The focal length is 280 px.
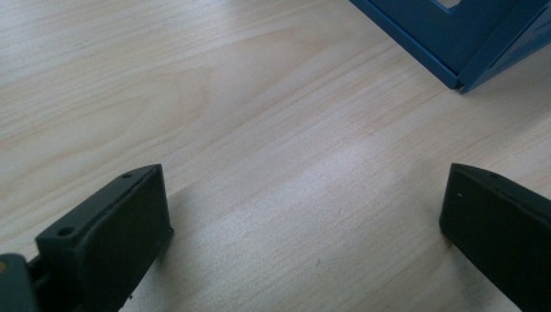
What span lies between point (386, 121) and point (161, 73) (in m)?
0.100

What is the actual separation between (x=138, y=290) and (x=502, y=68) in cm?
16.4

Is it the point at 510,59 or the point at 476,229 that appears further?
the point at 510,59

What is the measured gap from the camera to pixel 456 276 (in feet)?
0.291

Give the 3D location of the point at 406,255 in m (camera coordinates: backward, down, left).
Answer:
(-0.092, 0.032, -0.043)

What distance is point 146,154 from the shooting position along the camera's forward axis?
4.25 inches

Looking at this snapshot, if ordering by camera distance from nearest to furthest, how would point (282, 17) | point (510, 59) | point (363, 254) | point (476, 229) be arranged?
point (476, 229) < point (363, 254) < point (510, 59) < point (282, 17)

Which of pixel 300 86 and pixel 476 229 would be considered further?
pixel 300 86

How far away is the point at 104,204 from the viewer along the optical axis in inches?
2.43

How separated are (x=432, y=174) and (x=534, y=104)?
0.062 meters

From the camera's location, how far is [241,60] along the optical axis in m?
0.130

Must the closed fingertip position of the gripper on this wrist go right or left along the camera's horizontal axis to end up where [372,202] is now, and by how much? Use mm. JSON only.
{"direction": "right", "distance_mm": 25}

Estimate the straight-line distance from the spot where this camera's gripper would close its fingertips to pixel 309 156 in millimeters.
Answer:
10

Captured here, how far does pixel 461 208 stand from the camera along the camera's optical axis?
0.242 feet

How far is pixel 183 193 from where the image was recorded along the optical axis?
0.101m

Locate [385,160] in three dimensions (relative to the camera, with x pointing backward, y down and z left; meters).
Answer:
(-0.107, 0.002, -0.042)

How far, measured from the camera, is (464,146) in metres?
0.110

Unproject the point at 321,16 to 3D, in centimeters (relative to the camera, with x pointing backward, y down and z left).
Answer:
(-14.5, -7.2, -2.4)

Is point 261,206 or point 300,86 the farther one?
point 300,86

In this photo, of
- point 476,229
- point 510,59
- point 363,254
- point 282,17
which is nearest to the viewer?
point 476,229

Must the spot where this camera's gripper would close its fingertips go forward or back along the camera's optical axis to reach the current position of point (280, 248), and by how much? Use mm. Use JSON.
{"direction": "back", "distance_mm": 21}

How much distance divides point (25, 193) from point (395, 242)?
5.16 inches

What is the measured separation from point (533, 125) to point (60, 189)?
0.609ft

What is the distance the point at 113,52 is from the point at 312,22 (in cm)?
9.7

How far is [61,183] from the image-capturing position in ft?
0.336

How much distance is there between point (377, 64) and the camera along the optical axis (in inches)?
5.10

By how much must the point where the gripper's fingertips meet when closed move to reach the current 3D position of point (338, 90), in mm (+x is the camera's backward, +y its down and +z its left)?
(-9, -36, -18)
